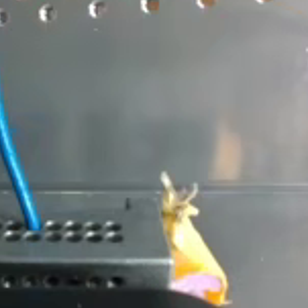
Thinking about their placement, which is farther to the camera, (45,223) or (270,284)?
(270,284)

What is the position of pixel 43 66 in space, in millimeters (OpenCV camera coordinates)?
(-44, -36, 247)

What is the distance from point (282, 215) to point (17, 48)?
123 mm

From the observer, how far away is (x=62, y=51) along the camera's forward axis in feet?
0.80

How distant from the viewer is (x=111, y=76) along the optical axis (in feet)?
0.80

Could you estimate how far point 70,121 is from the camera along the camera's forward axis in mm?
249

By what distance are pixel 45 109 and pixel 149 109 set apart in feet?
0.14

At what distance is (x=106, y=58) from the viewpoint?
0.24 m

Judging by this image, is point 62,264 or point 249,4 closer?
point 62,264

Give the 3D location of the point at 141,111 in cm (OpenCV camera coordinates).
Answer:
(-0.5, -1.7, 24.4)

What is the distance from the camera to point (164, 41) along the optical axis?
23.9 centimetres

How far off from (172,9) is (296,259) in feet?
0.35

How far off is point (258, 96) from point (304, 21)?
30 mm

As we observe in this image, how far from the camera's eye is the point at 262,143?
0.786ft

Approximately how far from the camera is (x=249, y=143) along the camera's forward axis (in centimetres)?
24.0

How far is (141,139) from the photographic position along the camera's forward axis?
24.6 cm
